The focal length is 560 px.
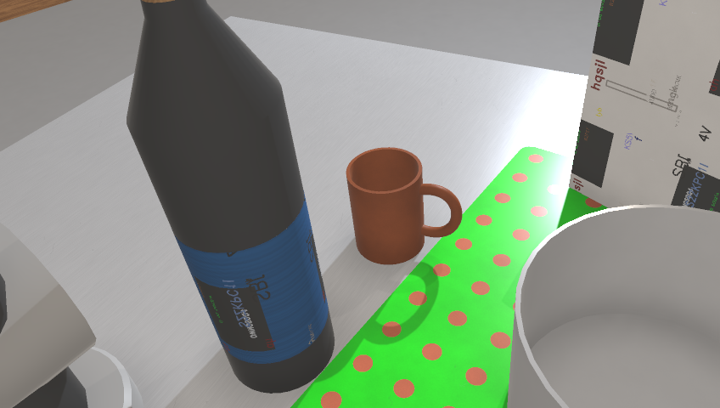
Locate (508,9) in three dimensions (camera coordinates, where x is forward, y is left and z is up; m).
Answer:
(2.431, -0.638, 0.835)

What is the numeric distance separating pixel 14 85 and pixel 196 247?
97.23 inches

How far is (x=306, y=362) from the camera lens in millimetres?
426

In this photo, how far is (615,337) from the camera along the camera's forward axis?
0.440 m

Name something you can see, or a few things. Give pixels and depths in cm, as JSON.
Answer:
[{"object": "mug", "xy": [394, 212], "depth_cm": 48.6}]

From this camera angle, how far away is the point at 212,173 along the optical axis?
300mm

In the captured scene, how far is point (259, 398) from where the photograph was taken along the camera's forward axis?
43.6cm

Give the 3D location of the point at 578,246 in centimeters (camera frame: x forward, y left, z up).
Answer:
(40.0, -15.5, -3.0)

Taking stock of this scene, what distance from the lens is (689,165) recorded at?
464 mm

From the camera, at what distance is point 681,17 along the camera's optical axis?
0.415 metres

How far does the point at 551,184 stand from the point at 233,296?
37.0 cm

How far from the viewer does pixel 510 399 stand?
14.88 inches

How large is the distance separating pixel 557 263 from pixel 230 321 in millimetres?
231

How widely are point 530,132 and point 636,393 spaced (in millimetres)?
343

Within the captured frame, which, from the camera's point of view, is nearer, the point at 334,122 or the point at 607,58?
the point at 607,58

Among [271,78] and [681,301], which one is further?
[681,301]

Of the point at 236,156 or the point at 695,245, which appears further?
the point at 695,245

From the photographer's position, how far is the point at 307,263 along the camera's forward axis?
0.383 meters
